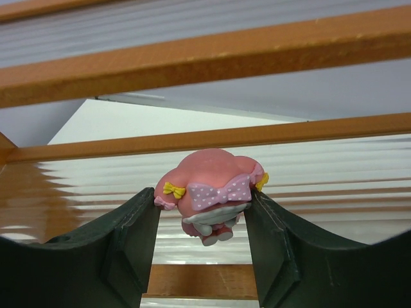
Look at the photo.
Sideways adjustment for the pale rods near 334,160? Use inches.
4.4 right
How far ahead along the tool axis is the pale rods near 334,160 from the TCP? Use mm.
49
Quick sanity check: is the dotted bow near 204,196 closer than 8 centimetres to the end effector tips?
yes
